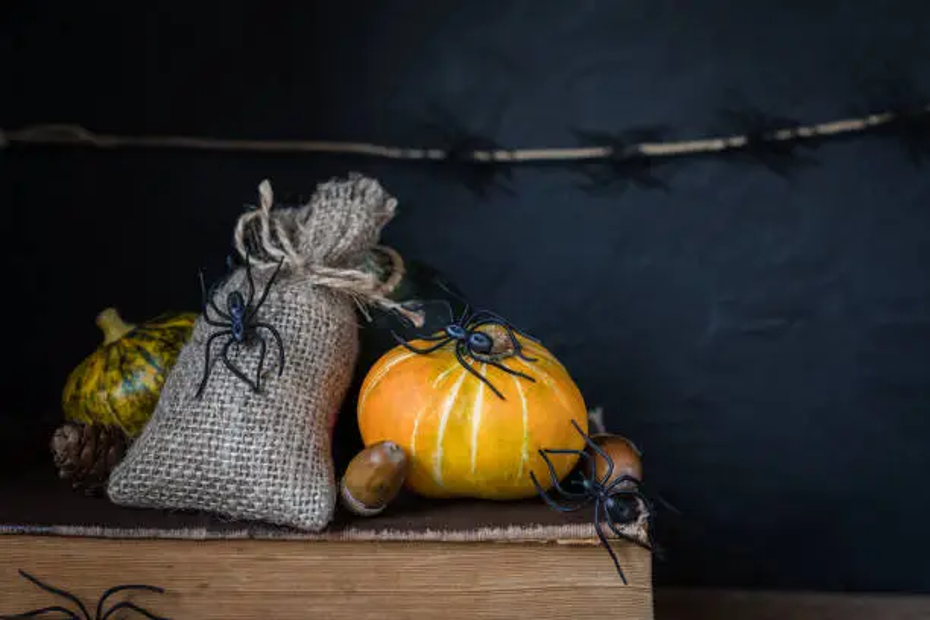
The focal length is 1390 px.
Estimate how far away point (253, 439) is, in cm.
46.0
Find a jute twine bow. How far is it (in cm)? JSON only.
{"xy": [310, 269], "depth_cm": 50.7}
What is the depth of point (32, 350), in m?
0.652
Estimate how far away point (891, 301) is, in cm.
62.7
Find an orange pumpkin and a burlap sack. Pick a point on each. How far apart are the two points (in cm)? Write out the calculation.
Orange pumpkin: pixel (474, 418), depth ≈ 46.3 cm
Burlap sack: pixel (291, 403), depth ≈ 47.5 cm
Gap across the image ≈ 6.3 cm
Depth gap = 47.5 − 46.3 = 1.2 cm
Total distance = √(gap across the image² + depth gap²) = √(6.3² + 1.2²) = 6.4 cm
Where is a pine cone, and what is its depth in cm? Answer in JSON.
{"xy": [87, 455], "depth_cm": 47.8}
